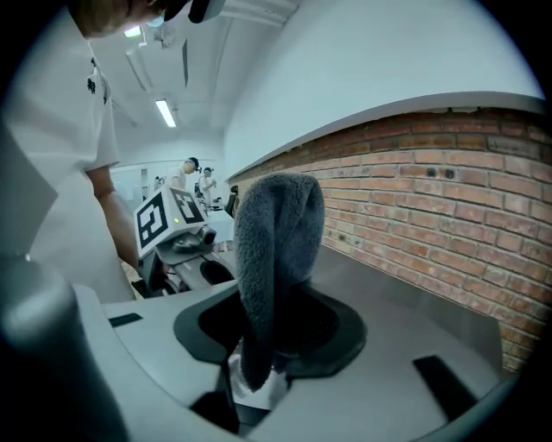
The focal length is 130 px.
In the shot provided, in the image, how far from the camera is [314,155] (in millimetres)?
824

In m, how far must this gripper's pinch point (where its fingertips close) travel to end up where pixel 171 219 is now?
0.113

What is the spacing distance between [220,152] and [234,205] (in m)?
1.867

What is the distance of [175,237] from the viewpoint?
0.128 meters

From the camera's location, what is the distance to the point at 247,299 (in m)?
0.072

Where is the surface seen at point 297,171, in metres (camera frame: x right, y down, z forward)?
(0.179, -0.374, 1.009)

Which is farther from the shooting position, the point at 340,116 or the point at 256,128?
the point at 256,128

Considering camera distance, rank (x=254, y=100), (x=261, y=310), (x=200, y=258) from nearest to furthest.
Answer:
(x=261, y=310), (x=200, y=258), (x=254, y=100)

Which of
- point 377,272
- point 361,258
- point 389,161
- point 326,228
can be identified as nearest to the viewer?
point 389,161

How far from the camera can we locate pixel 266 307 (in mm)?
73

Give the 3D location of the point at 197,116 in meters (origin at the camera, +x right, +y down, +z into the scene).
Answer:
(-1.971, -2.608, 2.557)

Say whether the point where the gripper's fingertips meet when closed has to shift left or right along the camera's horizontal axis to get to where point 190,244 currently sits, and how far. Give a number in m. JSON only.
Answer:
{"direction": "left", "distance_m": 0.097}

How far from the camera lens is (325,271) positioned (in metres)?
0.553

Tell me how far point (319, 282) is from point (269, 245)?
0.514 meters

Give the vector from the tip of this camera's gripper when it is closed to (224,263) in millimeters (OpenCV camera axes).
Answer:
(-77, 24, 97)

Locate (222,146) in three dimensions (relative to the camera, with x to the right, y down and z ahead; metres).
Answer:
(-1.562, -2.119, 3.439)

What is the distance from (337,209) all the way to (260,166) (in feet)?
4.081

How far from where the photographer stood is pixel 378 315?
0.939 feet

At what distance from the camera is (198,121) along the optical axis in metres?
2.782

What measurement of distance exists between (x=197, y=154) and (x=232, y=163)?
1768 millimetres

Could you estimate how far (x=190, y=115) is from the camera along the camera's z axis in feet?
8.045

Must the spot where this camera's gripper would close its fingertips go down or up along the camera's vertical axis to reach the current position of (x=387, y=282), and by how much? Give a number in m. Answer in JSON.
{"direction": "down", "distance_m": 0.219}

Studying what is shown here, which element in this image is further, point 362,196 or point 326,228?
point 326,228

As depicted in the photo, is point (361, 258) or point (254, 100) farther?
point (254, 100)

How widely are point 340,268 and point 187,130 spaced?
473.9cm

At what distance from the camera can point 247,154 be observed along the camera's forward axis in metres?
1.646

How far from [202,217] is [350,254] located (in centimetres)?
73.6
